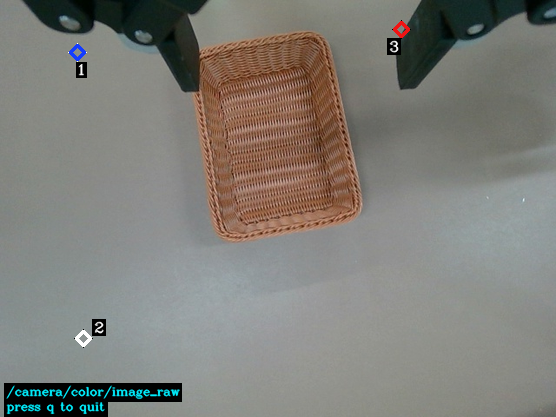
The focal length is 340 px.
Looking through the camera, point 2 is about 22 in away.
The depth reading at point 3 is 25 in.
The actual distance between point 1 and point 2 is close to 21 in.
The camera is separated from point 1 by 25 in.
